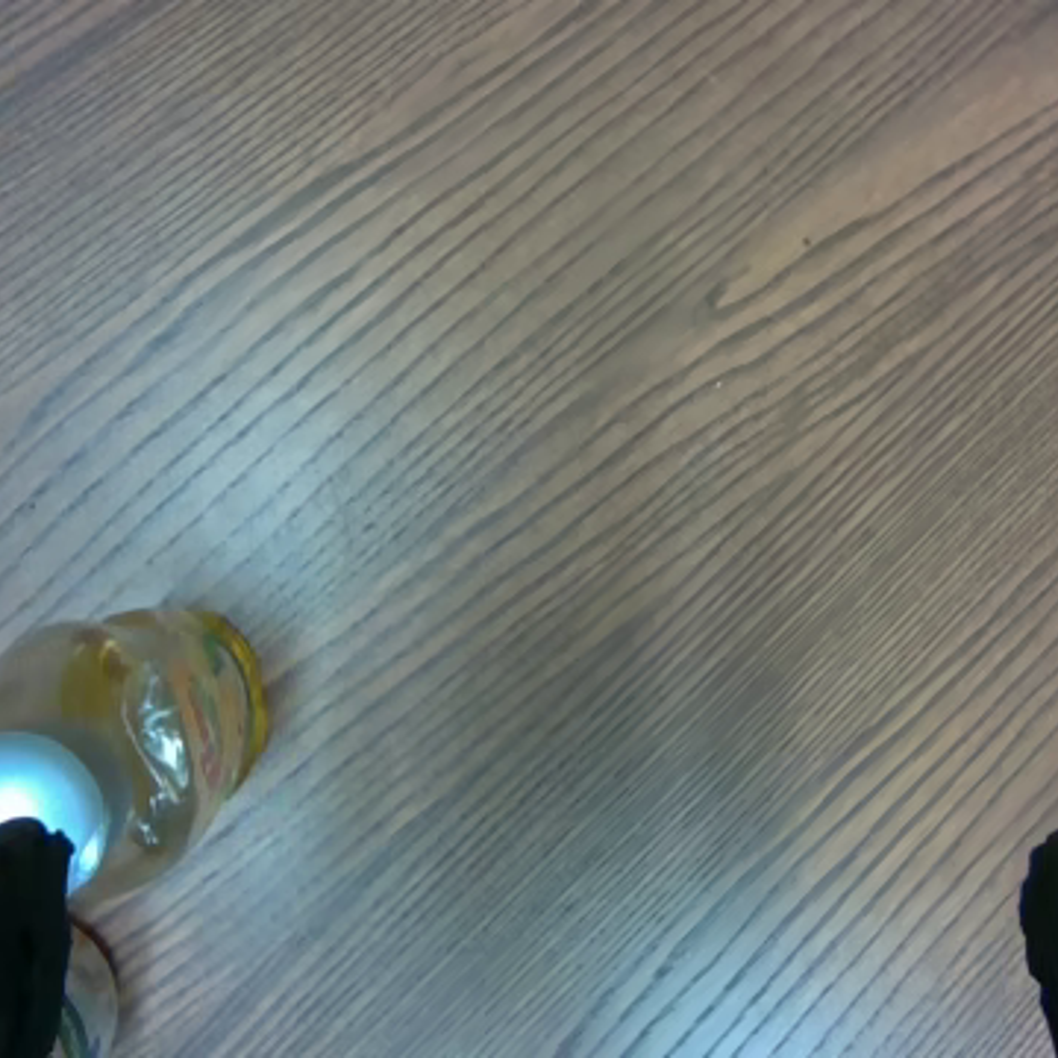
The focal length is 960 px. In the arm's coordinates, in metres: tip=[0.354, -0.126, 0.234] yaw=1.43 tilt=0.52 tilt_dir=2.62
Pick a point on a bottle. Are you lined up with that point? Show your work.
Bottle: pixel (113, 718)
Going straight down, the gripper lands at: (429, 661)
Error right in the image ≈ -0.070 m
Error up in the image ≈ 0.001 m
Image right, in the arm's axes = (cos(yaw), sin(yaw)) = (cos(1.43), sin(1.43)) = (0.140, 0.990)
Image up, in the arm's axes = (-sin(yaw), cos(yaw)) = (-0.990, 0.140)
Move = error right × image right + error up × image up = -0.070 × (0.140, 0.990) + 0.001 × (-0.990, 0.140) = (-0.011, -0.069) m
Target = tip + move = (0.354, -0.126) + (-0.011, -0.069) = (0.343, -0.195) m
Length of the move = √((-0.011)² + (-0.069)²) = 0.070 m
Lined up (within 0.02 m)? 0.070 ≥ 0.02, so no
